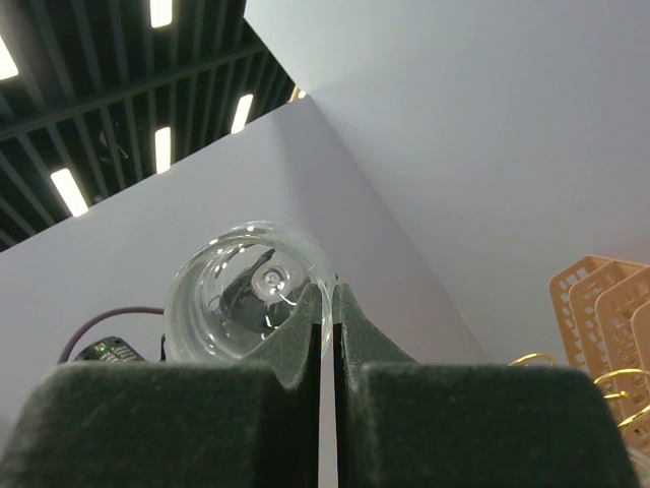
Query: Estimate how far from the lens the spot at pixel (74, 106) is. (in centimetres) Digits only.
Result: 212.4
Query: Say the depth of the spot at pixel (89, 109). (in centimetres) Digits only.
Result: 219.3
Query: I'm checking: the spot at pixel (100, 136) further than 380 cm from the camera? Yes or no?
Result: no
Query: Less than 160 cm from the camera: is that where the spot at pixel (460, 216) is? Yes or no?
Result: yes
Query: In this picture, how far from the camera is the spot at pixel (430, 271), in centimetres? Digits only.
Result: 105.3
